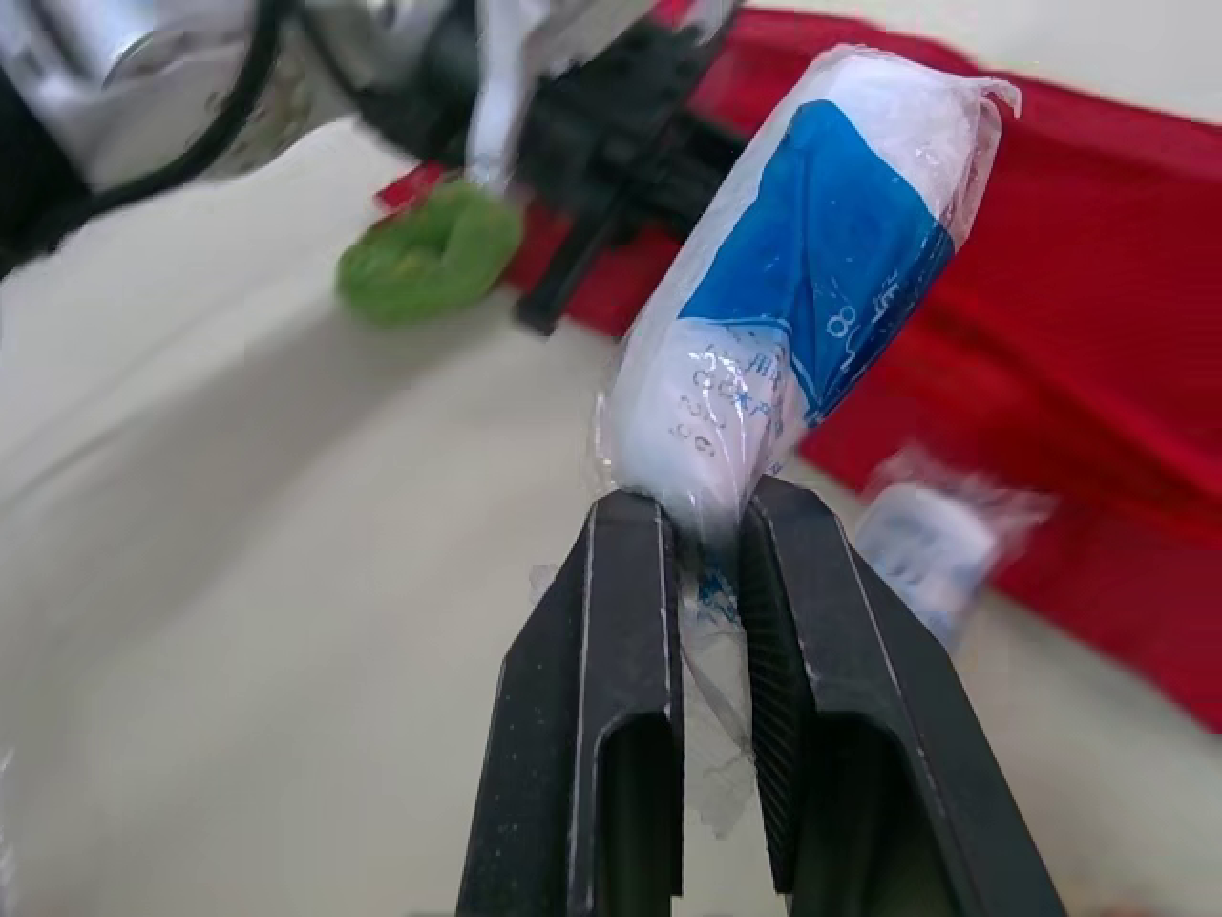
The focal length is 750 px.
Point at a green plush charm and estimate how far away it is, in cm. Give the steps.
Location: (434, 258)
Edge pixels: (354, 308), (513, 209)
Apparent size = sqrt((513 - 354)^2 + (308 - 209)^2) = 187 px
Actual size: about 6.7 cm
Distance = focal length * actual size / apparent size = 750 * 6.7 / 187 = 26.9 cm
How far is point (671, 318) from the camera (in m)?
0.095
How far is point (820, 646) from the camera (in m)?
0.062
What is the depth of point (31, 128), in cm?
18.1
